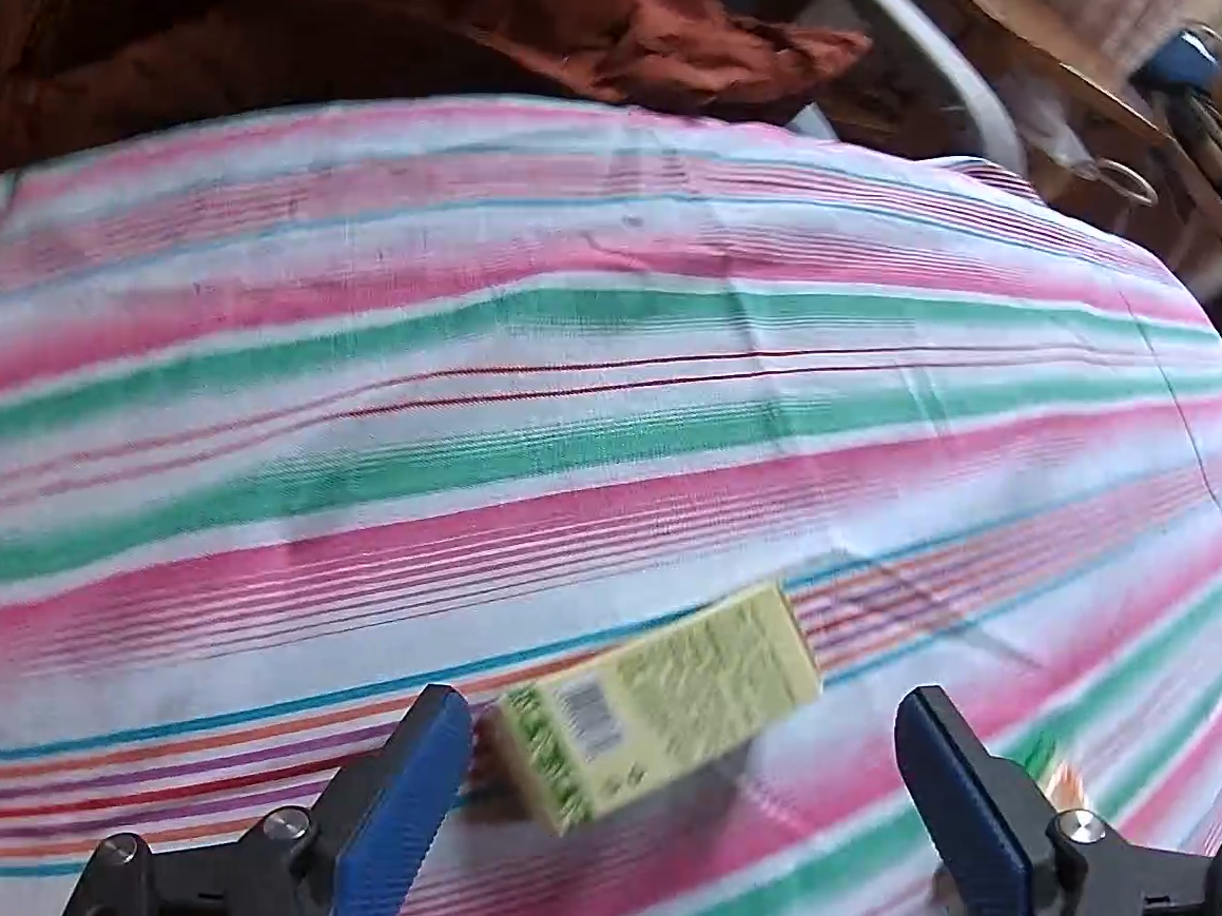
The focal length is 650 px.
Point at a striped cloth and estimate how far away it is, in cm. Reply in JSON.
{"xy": [527, 368], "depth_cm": 17.9}
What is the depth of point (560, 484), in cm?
17.0
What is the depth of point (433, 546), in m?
0.152
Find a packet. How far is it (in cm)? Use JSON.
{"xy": [1060, 773], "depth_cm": 18.5}
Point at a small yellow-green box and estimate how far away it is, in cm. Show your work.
Position in the image: (658, 703)
Edge pixels: (627, 642), (683, 777)
Size in pixels = √((683 - 627)² + (777 - 642)²) = 146 px
Actual size ≈ 3.0 cm
Depth = focal length · actual size / size in pixels = 650 · 3.0 / 146 = 13.4 cm
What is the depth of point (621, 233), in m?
0.209
